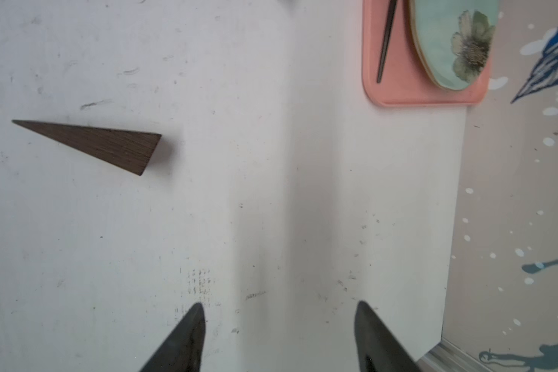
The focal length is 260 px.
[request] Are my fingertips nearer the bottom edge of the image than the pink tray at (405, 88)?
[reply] Yes
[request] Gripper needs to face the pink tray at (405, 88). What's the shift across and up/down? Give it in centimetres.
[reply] 14.4cm right, 3.4cm up
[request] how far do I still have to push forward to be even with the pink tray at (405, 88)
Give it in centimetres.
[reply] Approx. 24.9cm
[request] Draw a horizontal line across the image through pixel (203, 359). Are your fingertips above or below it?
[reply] Above
